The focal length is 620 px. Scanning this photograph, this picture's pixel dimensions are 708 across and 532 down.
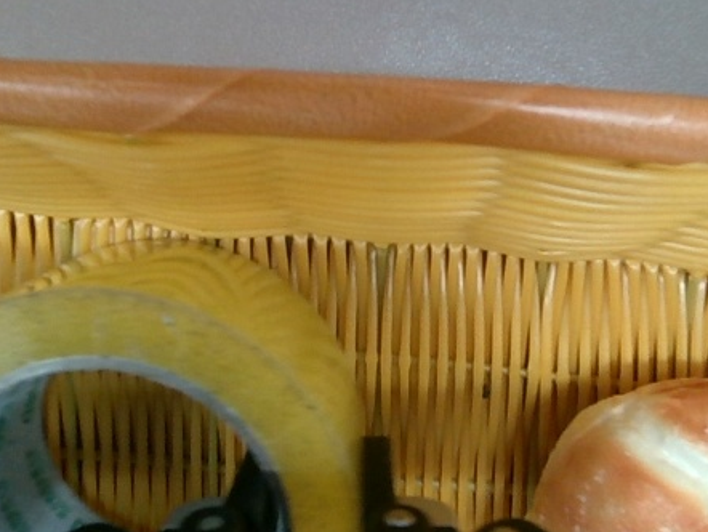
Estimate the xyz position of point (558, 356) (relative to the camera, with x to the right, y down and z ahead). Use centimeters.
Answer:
(5.7, 2.5, 17.2)

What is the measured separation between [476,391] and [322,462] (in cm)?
6.1

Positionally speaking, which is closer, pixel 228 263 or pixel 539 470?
pixel 228 263

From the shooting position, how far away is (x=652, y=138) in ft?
0.325

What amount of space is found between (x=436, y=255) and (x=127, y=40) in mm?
102

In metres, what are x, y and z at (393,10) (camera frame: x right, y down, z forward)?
(0.010, -0.067, 0.161)

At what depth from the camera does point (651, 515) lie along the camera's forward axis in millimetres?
140

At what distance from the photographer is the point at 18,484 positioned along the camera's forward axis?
0.544 ft

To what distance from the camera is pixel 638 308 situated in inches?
6.59

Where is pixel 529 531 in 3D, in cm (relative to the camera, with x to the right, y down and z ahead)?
(3.1, 4.7, 11.1)

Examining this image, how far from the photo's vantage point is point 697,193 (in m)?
0.114

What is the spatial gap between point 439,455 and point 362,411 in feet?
0.101

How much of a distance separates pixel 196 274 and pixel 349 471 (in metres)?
0.054

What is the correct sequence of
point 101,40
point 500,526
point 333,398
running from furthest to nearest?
1. point 101,40
2. point 333,398
3. point 500,526

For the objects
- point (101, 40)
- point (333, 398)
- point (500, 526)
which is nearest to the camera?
point (500, 526)

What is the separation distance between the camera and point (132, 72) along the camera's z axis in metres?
0.097

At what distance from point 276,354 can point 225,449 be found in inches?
2.87

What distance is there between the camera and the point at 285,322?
0.144 metres

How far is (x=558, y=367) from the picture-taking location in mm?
173

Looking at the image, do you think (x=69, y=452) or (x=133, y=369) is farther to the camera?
(x=69, y=452)

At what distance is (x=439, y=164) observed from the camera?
11.0cm

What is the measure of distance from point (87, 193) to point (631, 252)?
0.133 metres

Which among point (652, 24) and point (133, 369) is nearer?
point (133, 369)
